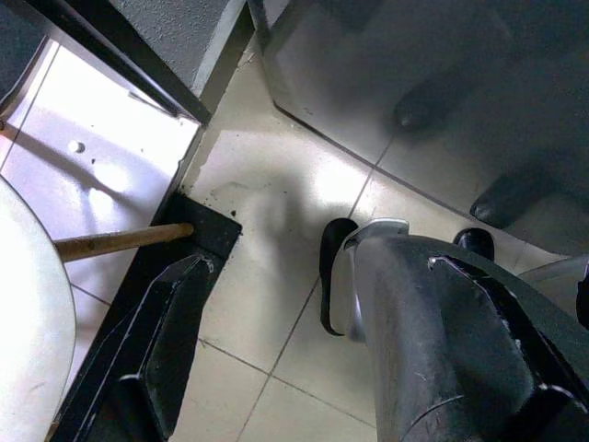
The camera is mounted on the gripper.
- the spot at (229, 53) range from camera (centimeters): 54.5
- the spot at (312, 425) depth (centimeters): 63.8
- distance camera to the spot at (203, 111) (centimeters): 55.6
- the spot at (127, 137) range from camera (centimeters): 55.9
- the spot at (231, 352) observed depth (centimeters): 63.4
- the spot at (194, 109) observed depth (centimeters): 51.9
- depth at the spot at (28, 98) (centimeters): 55.9
